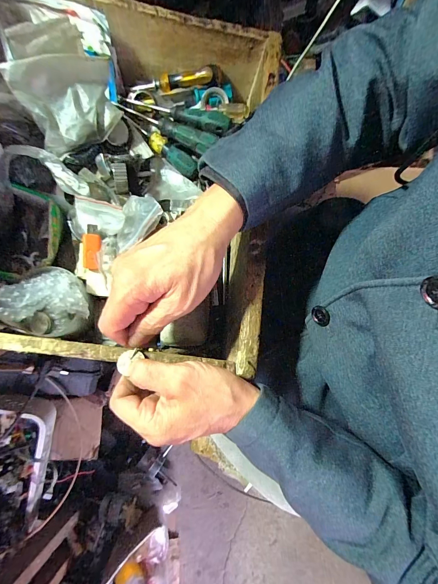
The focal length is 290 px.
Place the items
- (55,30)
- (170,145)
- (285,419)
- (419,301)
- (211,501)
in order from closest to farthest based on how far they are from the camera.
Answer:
(419,301) → (285,419) → (55,30) → (170,145) → (211,501)

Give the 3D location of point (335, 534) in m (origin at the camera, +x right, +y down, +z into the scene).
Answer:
(0.099, 0.210, 0.237)

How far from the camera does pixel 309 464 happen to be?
226mm

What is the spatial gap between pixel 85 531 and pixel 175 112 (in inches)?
39.13

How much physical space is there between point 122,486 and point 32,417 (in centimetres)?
36.0

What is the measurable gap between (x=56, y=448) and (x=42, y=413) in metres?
0.144

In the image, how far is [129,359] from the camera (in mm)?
253

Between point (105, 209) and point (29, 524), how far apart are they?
31.16 inches

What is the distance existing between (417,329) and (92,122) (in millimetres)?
383

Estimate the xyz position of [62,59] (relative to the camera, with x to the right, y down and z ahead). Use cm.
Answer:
(-16.4, -23.8, 30.9)

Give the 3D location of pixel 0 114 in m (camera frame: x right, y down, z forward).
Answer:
(-0.237, -0.189, 0.314)

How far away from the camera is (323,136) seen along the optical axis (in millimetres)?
258

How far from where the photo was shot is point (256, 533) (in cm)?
80.8

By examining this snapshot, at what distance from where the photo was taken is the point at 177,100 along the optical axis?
41.6 centimetres

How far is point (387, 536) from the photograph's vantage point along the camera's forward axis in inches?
8.69

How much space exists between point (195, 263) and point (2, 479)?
70.0 centimetres

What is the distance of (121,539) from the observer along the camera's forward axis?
681mm

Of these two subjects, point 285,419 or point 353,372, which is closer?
point 285,419

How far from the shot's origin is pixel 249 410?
23.1 cm

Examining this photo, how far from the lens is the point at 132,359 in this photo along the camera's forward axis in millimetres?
252

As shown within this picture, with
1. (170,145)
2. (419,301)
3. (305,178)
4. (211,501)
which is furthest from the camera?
(211,501)

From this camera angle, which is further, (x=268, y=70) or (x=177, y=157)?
(x=177, y=157)

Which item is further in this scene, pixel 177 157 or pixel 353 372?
pixel 177 157
